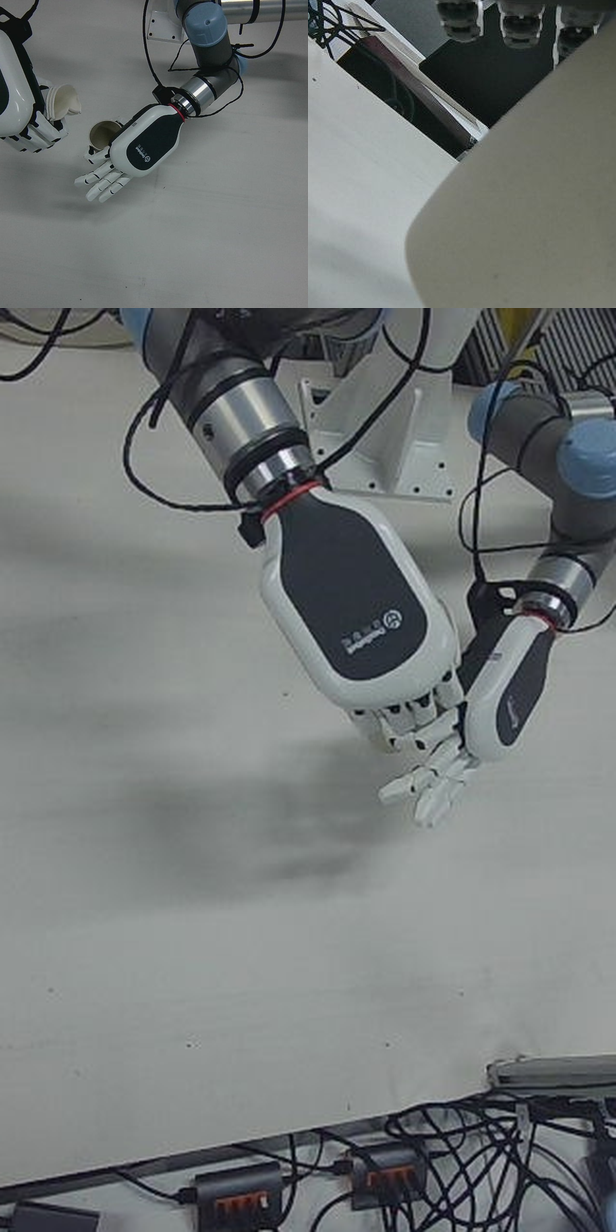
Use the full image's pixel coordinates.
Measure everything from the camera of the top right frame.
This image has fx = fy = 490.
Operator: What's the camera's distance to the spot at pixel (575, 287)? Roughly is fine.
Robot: From the lens, the spot at pixel (575, 287) is about 5 in away.
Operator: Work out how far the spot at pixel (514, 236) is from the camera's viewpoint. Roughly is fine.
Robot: The camera is separated from the spot at pixel (514, 236) by 5 in.
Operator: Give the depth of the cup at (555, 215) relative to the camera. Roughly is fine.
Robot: The z-distance from the camera to the cup at (555, 215) is 4 in.
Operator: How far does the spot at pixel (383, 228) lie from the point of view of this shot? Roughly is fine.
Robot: The distance between the lens and the spot at pixel (383, 228) is 16 in.
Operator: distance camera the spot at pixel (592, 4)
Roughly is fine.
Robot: The estimated depth of the spot at pixel (592, 4) from the camera is 4 in.
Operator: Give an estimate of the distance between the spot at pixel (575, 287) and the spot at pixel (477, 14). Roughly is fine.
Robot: Measured point to point, the spot at pixel (575, 287) and the spot at pixel (477, 14) are 3 in apart.
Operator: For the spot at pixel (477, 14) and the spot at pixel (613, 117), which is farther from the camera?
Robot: Checking the spot at pixel (477, 14) against the spot at pixel (613, 117), the farther from the camera turns out to be the spot at pixel (477, 14).
